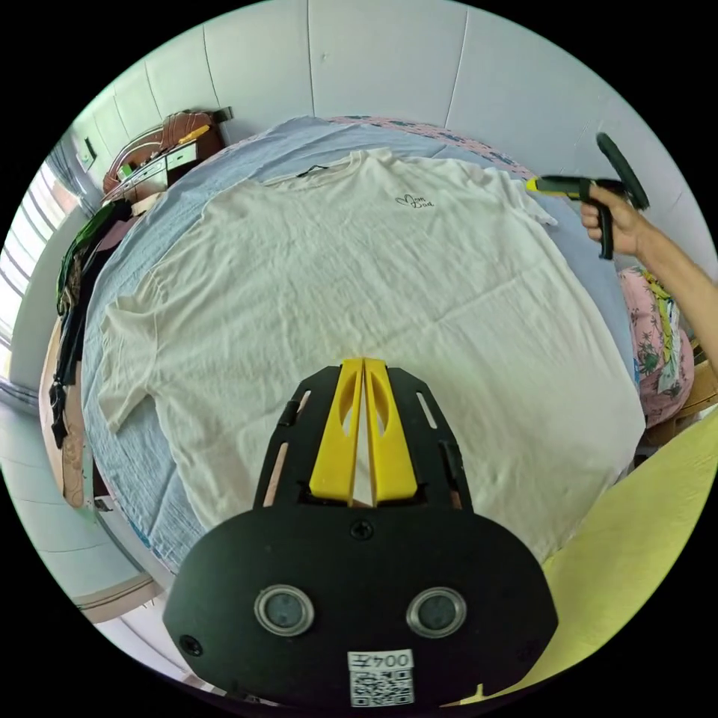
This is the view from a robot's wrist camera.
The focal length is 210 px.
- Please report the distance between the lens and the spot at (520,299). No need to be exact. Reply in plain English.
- From the lens, the spot at (520,299) is about 24 cm away.
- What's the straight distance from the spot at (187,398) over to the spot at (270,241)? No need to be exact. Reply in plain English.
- The spot at (187,398) and the spot at (270,241) sit about 24 cm from each other.
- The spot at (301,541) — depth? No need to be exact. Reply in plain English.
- Measured from the camera, the spot at (301,541) is 4 cm away.
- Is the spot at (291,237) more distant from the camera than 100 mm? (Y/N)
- Y
